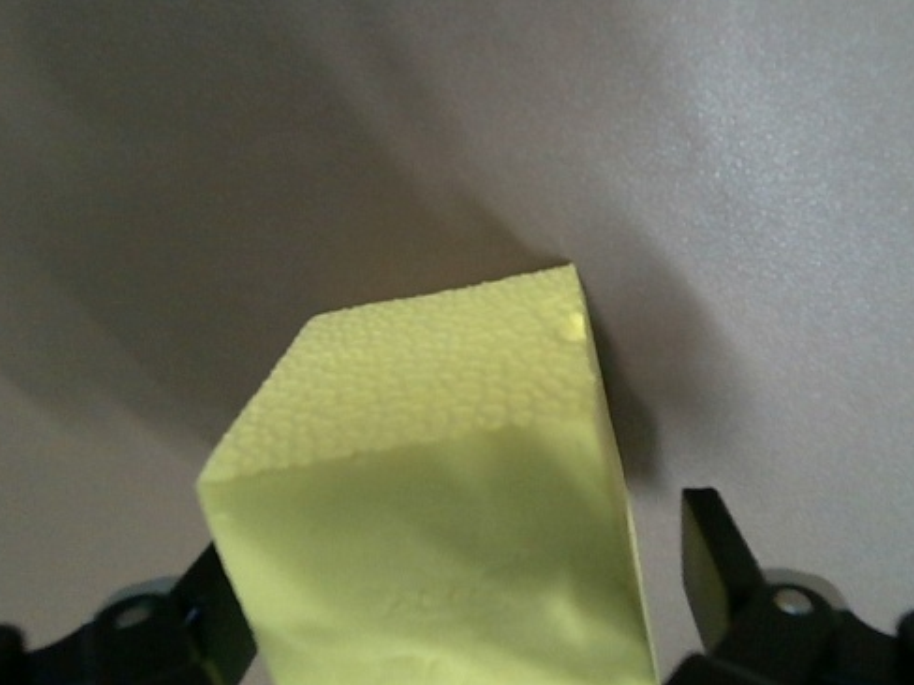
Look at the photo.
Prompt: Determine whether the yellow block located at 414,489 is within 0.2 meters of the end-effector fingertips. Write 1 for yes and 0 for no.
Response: 1

